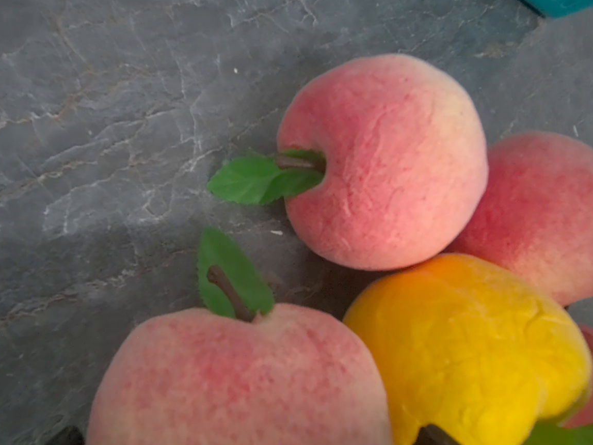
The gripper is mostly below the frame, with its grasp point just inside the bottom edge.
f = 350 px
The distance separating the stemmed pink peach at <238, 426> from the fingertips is 3 centimeters.
